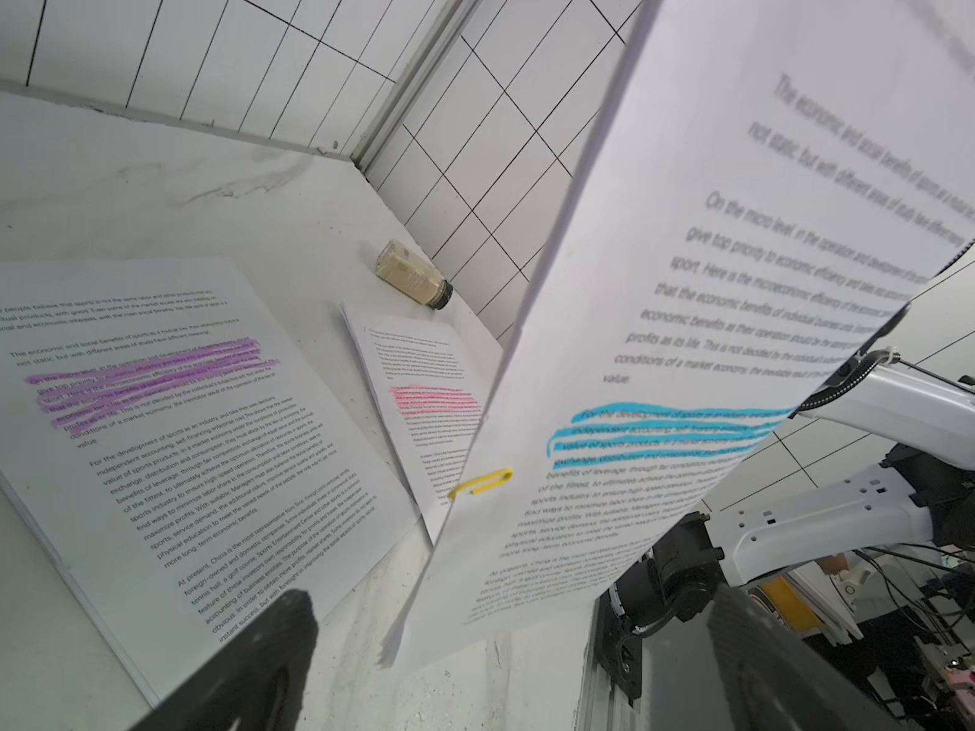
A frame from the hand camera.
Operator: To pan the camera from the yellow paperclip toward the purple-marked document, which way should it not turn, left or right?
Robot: Right.
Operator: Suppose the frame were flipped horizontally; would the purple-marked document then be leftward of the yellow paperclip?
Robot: No.
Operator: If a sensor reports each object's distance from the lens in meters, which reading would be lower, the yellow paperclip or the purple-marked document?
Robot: The yellow paperclip.
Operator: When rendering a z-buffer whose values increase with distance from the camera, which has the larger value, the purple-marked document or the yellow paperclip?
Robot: The purple-marked document.
